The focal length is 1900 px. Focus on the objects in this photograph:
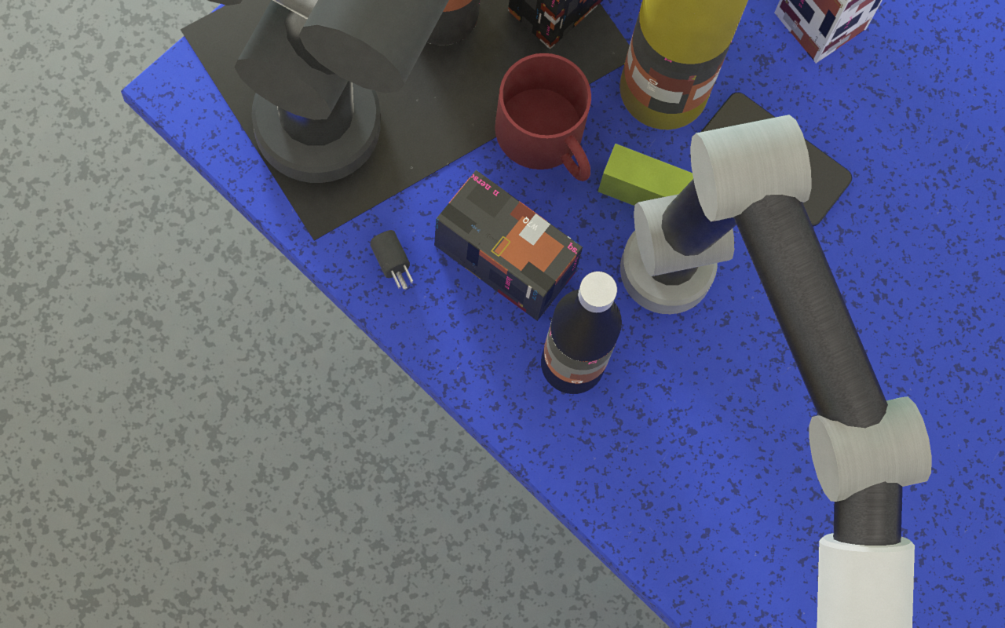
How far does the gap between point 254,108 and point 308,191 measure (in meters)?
0.093

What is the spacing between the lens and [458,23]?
71.35 inches

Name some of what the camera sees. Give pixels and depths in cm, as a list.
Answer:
- bottle [582,335]: 161.1 cm
- charger [391,257]: 175.9 cm

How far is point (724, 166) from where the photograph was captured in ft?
4.566

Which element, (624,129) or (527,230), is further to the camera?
(624,129)

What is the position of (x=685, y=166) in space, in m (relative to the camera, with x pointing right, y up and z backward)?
(0.177, 0.143, -1.836)

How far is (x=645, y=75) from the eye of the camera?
5.755 ft

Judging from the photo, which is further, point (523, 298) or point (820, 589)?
point (523, 298)

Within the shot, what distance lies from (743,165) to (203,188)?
125.8cm

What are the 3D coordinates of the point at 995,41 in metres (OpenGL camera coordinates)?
(0.492, 0.272, -1.893)

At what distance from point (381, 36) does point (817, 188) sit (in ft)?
1.795

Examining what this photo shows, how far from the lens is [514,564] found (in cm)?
239.2

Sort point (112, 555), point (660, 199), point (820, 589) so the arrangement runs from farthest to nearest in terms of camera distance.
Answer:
point (112, 555) → point (660, 199) → point (820, 589)

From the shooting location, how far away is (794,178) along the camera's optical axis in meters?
1.402

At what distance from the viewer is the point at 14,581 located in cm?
235.1

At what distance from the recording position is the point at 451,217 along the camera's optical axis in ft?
5.660

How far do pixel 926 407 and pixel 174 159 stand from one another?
1.154 metres

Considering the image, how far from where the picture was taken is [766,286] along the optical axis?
1430 mm
